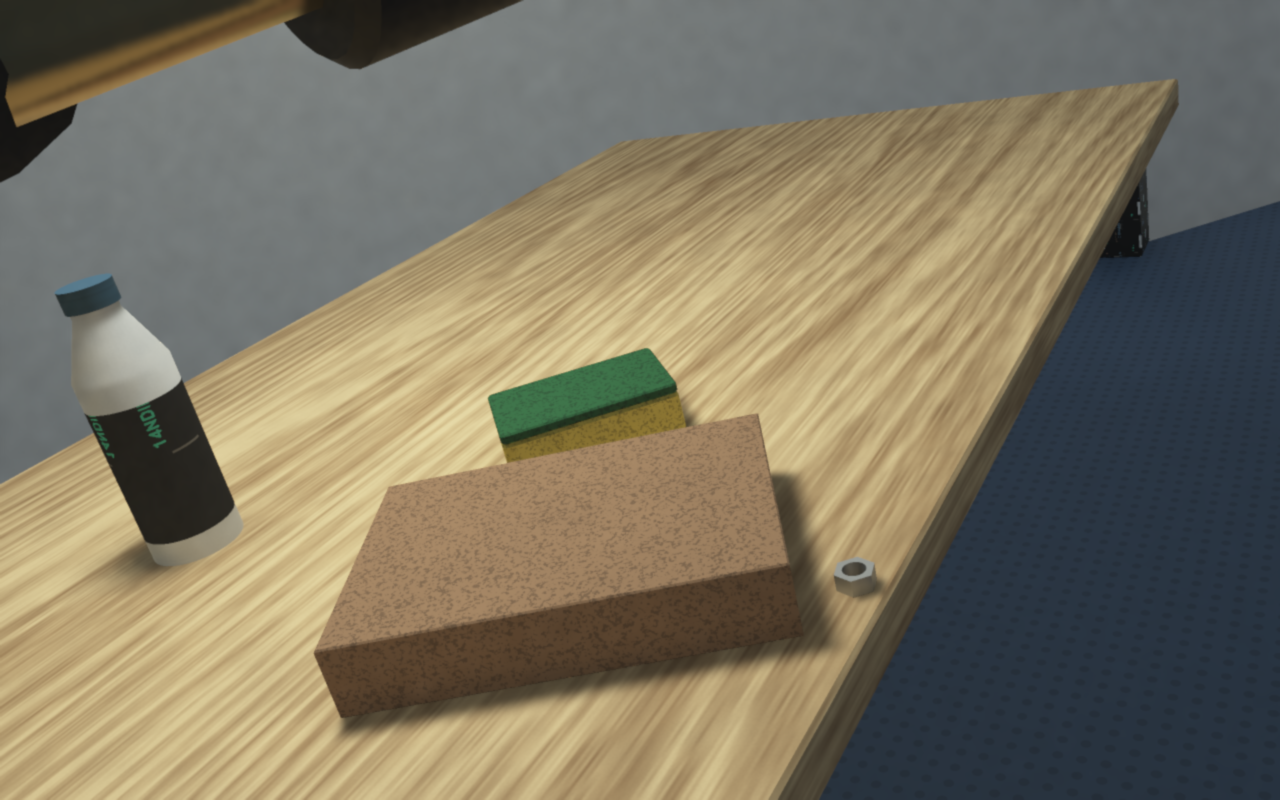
Along the camera's viewing axis, the nut at x=855, y=577 is 47cm out.
Along the camera's viewing axis, the sponge at x=587, y=407 is 63cm out.
Along the camera's viewing axis, the box at x=563, y=569 is 47cm out.
Along the camera's viewing axis, the bottle at x=147, y=427 is 61cm out.
Along the camera's viewing axis, the spot at x=697, y=249 is 98cm out.
Along the camera's viewing axis, the spot at x=1134, y=89 is 114cm out.
In the comparison between the spot at x=308, y=631 and the spot at x=434, y=73, the closer to the camera is the spot at x=308, y=631.
The bottle at x=147, y=427 and the box at x=563, y=569 sit about 28cm from each other.
